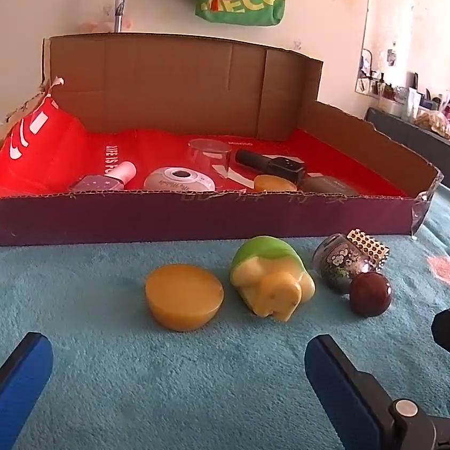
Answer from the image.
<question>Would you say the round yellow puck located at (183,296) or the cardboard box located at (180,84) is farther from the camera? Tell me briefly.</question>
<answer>The cardboard box is further.</answer>
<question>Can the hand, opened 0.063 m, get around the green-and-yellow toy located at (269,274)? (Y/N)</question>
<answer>Y.</answer>
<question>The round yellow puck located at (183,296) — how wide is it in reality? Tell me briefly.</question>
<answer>I'd estimate 0.036 m.</answer>
